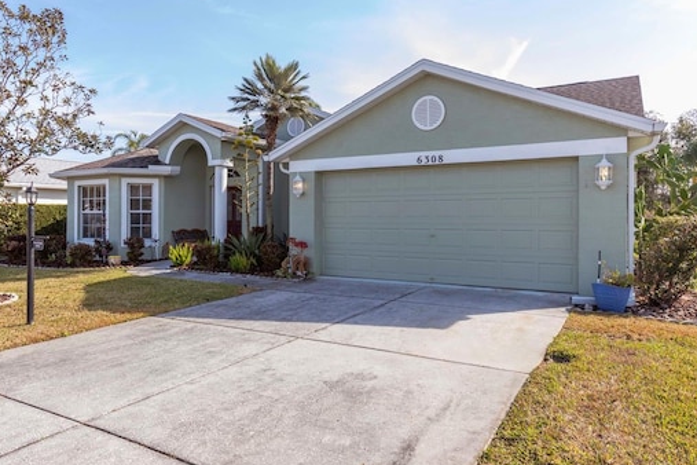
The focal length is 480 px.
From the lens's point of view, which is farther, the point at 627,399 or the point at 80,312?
the point at 80,312

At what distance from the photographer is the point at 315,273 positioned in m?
11.7

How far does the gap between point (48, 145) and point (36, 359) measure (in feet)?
17.2

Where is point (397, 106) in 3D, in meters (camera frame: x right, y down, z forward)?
(1.09, -2.81, 10.54)

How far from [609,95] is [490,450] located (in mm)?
8519

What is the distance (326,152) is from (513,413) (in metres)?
8.39

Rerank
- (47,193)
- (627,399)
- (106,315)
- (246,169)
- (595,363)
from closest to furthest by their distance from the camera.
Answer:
(627,399), (595,363), (106,315), (246,169), (47,193)

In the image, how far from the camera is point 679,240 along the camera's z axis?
7662 mm

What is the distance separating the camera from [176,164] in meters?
15.7

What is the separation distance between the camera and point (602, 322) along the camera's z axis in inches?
279

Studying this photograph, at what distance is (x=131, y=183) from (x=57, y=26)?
7.29 meters

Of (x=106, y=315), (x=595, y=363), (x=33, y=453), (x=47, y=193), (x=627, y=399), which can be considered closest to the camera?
(x=33, y=453)

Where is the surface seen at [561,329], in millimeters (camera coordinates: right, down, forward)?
(2913, 1320, 6730)

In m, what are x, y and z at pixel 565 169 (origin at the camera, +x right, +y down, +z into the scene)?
(4.05, -1.18, 9.05)

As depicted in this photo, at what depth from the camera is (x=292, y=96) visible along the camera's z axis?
46.9 ft

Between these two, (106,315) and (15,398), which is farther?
(106,315)

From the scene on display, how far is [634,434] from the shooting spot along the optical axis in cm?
368

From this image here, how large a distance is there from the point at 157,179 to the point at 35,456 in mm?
13276

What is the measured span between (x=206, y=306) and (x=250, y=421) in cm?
496

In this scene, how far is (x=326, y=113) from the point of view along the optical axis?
674 inches

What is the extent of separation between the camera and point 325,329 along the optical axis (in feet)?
22.5

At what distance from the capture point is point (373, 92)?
34.0ft

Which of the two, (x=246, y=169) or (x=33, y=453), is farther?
(x=246, y=169)
